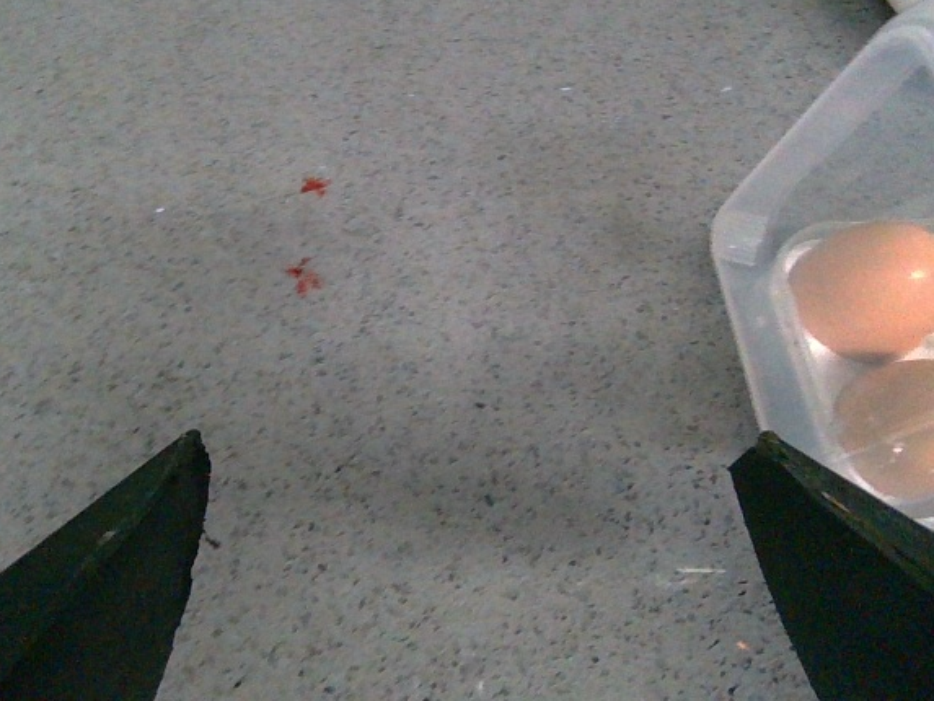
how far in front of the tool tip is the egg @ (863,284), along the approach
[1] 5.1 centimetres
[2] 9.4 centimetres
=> 2
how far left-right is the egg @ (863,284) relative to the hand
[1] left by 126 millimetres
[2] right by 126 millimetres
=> 2
